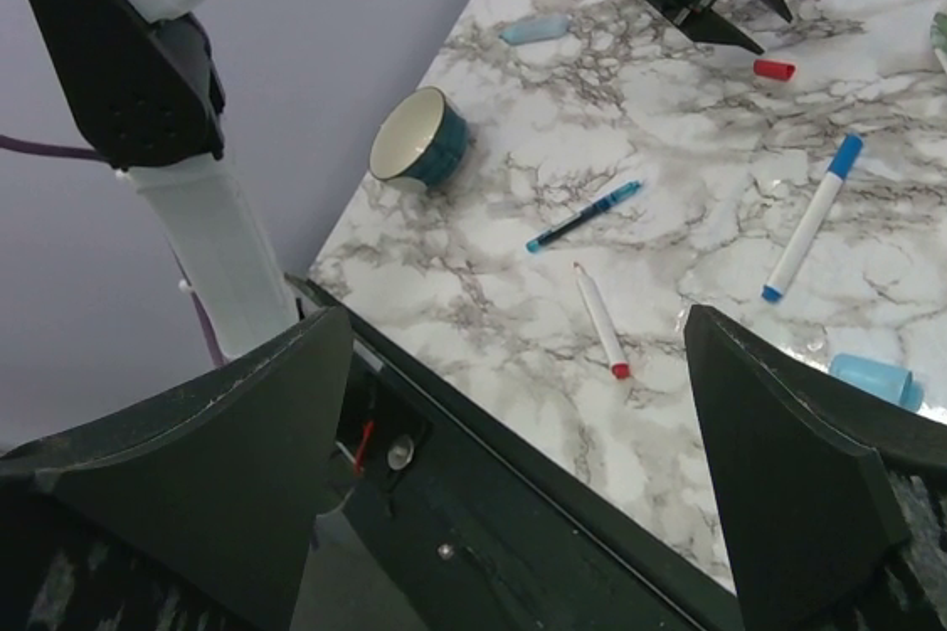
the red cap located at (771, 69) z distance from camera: 19.8 in
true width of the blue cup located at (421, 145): 4.1 in
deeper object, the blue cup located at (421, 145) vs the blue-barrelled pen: the blue cup
